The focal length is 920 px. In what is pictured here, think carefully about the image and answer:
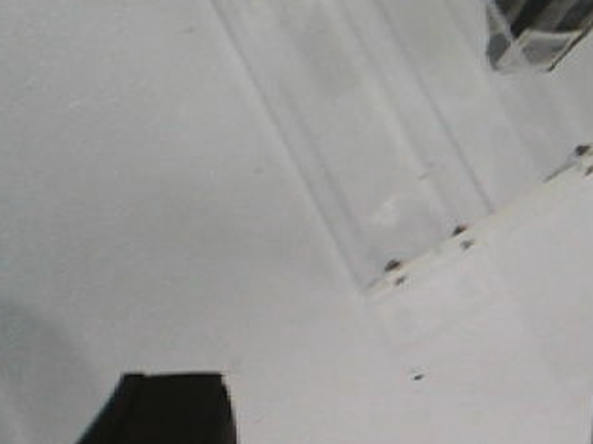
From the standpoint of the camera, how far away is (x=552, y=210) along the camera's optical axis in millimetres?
383

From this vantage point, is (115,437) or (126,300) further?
(126,300)

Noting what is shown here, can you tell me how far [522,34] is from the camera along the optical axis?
280mm

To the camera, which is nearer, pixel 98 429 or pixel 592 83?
pixel 98 429

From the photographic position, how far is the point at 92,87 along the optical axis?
1.219ft

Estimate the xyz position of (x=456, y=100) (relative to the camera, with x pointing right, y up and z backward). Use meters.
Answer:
(0.069, 0.052, -0.389)

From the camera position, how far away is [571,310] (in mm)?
374

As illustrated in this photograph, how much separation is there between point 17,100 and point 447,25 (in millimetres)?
179

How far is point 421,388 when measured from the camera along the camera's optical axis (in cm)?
35.9

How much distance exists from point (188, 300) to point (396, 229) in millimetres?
86

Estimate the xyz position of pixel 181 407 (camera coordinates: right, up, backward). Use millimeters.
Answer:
(-12, -20, -101)

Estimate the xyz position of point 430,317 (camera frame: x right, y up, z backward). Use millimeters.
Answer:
(53, -38, -366)

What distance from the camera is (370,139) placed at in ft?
1.249

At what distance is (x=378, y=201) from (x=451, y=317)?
55 mm

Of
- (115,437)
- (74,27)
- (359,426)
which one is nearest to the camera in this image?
(115,437)

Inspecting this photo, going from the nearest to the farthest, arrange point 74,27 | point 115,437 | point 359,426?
1. point 115,437
2. point 359,426
3. point 74,27

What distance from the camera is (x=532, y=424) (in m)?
0.361

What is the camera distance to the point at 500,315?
369 millimetres

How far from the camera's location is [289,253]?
0.365 meters

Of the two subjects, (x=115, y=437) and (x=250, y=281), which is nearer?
(x=115, y=437)

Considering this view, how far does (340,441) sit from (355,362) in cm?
3.0

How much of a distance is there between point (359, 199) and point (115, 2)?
0.126 m

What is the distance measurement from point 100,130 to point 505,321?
0.581 feet
